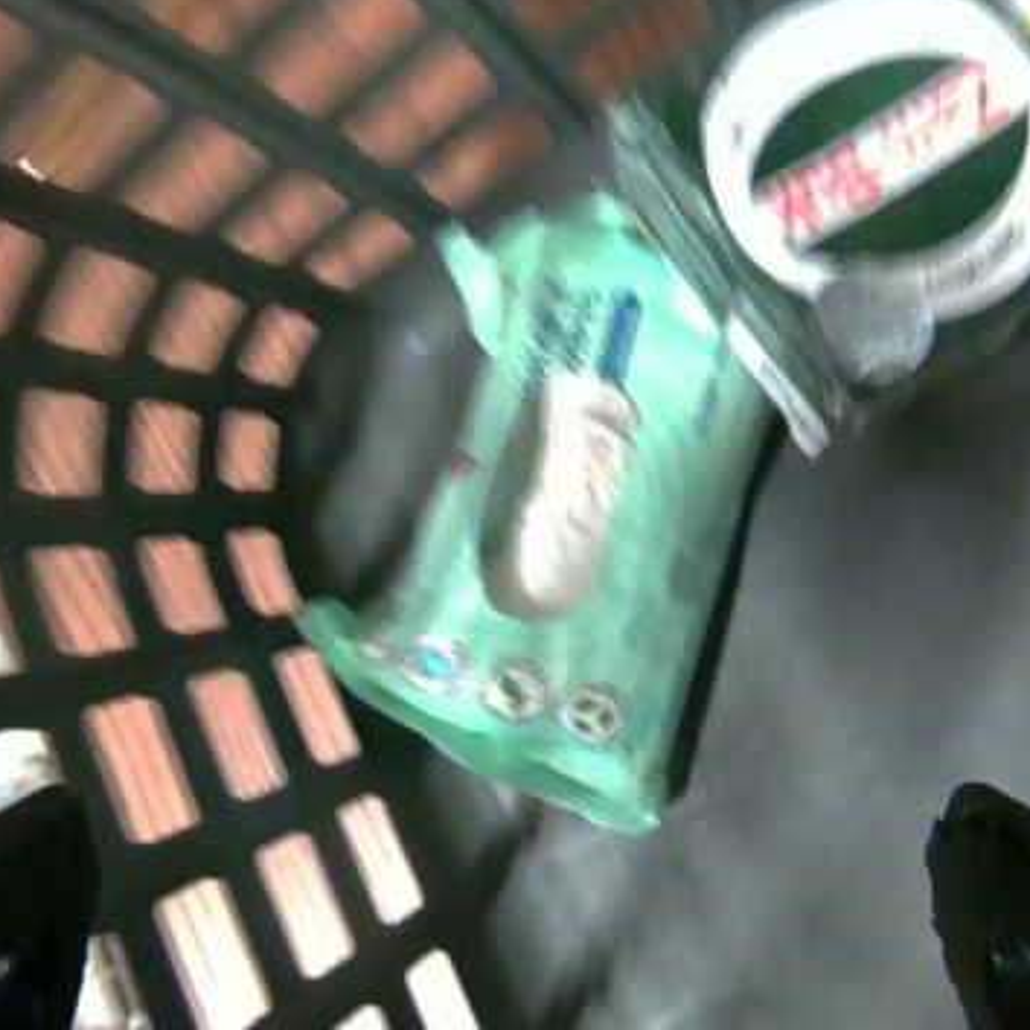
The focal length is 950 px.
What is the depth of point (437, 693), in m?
0.167
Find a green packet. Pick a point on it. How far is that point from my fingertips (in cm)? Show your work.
Where the fingertips would meet: pixel (493, 841), depth ≈ 9.5 cm
Green packet: pixel (519, 650), depth ≈ 16.3 cm
Forward = object depth - fingertip depth = 16.3 - 9.5 = 6.8 cm
Right of the fingertips ≈ 0.4 cm
Down from the fingertips ≈ -0.9 cm
Straight-line distance = √(forward² + right² + down²) = √(6.8² + 0.4² + (-0.9)²) = 6.9 cm
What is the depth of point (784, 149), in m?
0.155
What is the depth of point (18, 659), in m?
0.157
